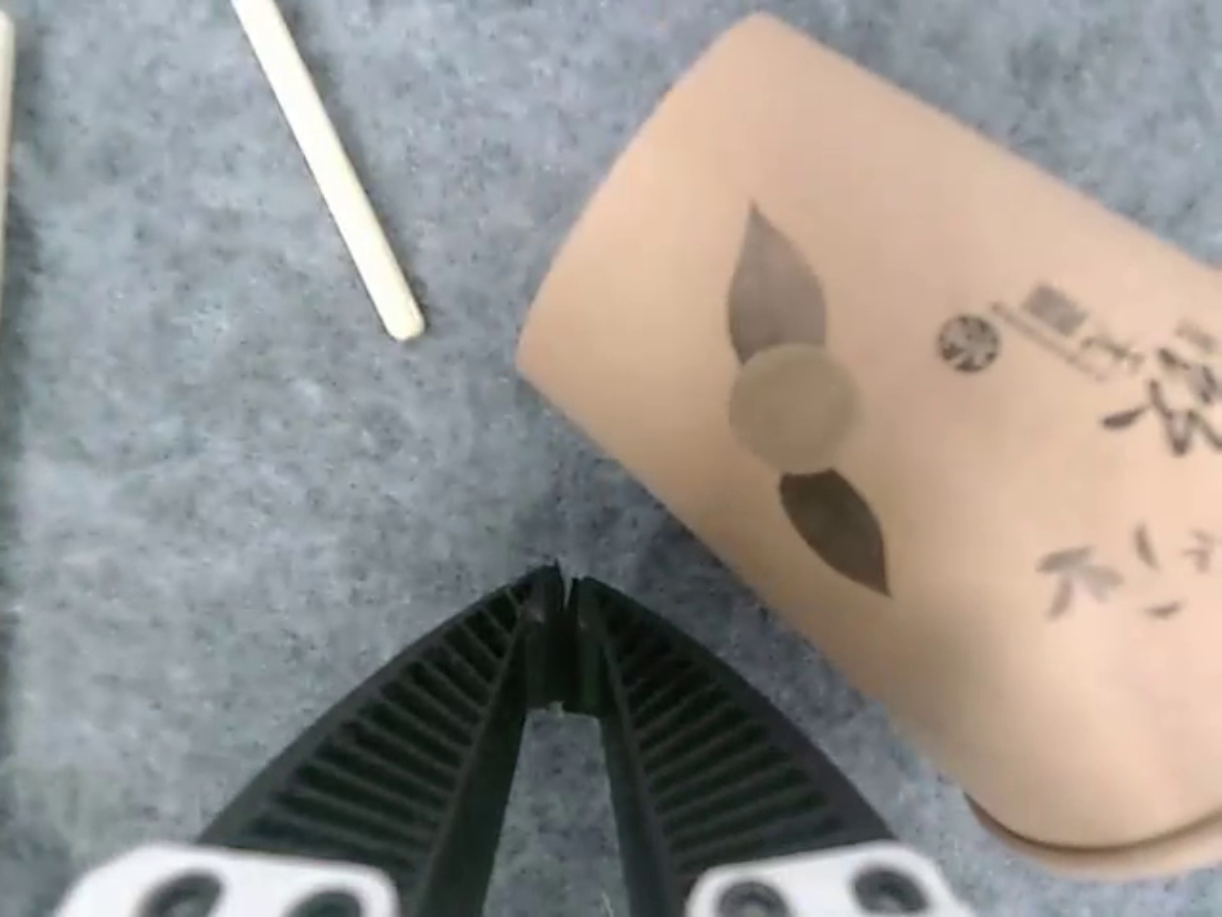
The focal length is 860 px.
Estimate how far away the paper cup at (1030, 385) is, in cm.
9.2
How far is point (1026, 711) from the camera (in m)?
0.087
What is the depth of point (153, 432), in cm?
12.7
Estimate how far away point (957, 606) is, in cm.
8.6
